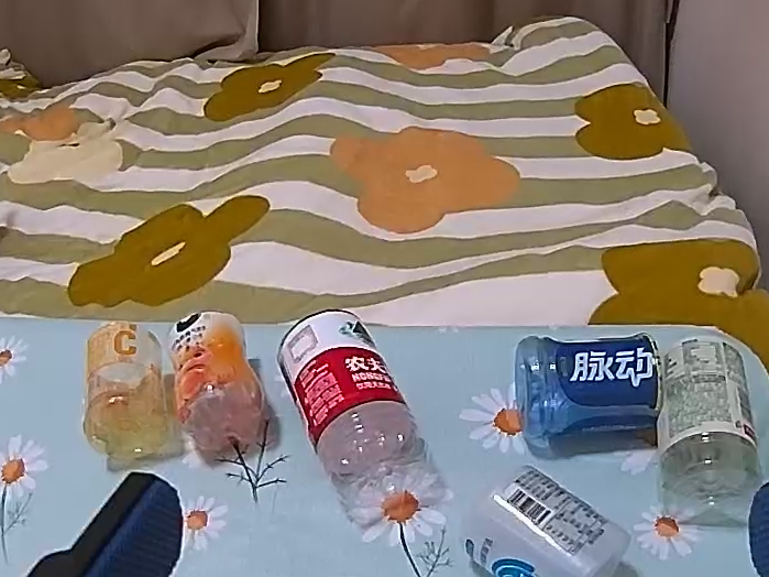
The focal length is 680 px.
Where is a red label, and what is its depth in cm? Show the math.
Pixel: (345, 377)
Opposite edges: (299, 407), (385, 365)
Size in the image = sqrt((385 - 299)**2 + (407 - 365)**2) = 96 px
Actual size ~ 5.9 cm
Distance from the camera = focal length * actual size / size in the image = 680 * 5.9 / 96 = 41.8 cm
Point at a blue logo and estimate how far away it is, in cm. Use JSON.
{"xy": [511, 570], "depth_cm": 32.2}
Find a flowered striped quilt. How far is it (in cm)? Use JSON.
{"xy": [516, 178], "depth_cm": 101.3}
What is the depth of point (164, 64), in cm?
143.5
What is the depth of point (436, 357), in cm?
49.4
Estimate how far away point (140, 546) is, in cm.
9.2
